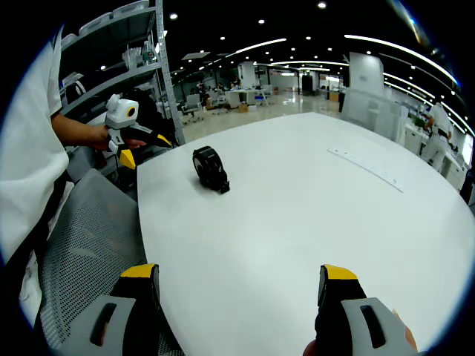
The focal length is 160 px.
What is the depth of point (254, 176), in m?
0.373
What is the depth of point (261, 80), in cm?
497.2
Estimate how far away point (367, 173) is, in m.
0.347
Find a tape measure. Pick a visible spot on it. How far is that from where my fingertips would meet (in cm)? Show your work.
Where the fingertips would meet: at (244, 260), depth ≈ 12.5 cm
Tape measure: at (206, 161), depth ≈ 31.8 cm
Ahead = object depth − fingertip depth = 31.8 − 12.5 = 19.3 cm
Right of the fingertips ≈ -7.3 cm
Down from the fingertips ≈ -11.8 cm
Total distance = √(ahead² + right² + down²) = √(19.3² + (-7.3)² + (-11.8)²) = 23.8 cm
